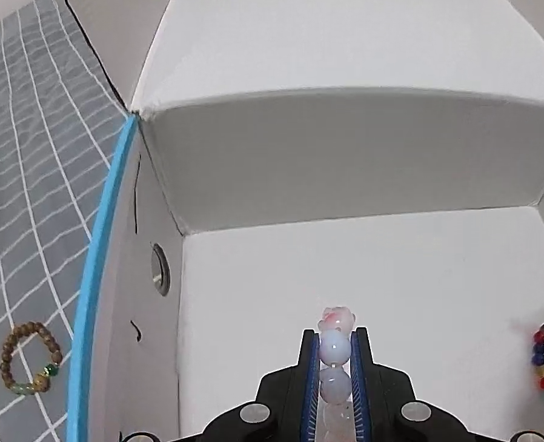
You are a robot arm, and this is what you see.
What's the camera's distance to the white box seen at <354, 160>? ~24.4 centimeters
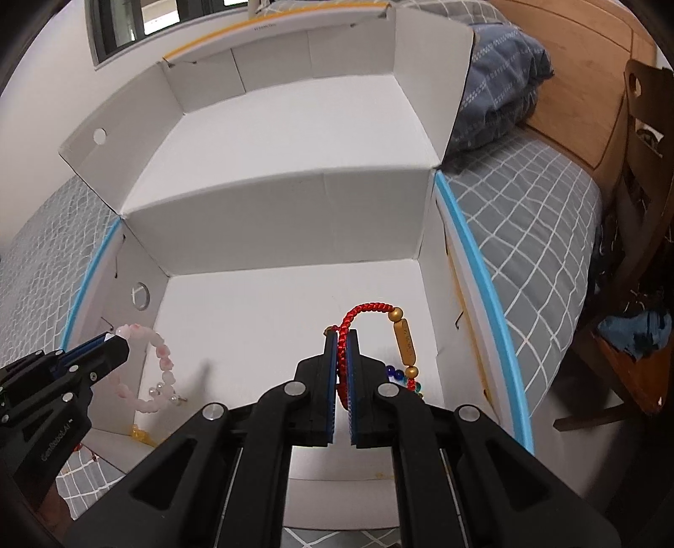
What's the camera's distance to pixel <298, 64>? ~27.0 centimeters
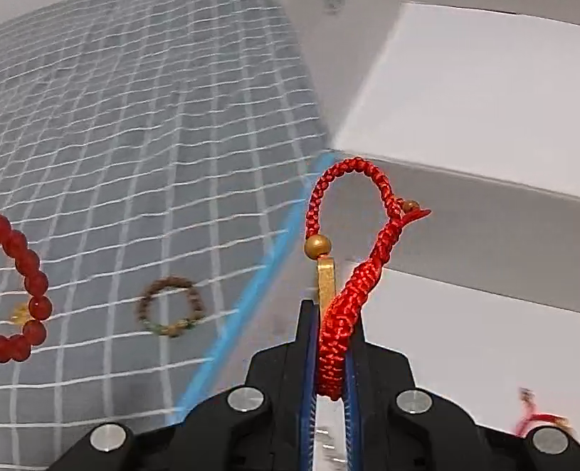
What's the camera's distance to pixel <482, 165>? ~25.6 centimeters
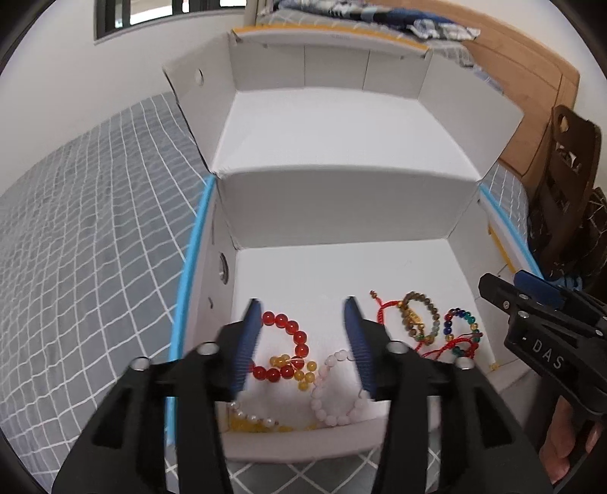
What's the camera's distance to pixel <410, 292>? ~25.7 centimeters
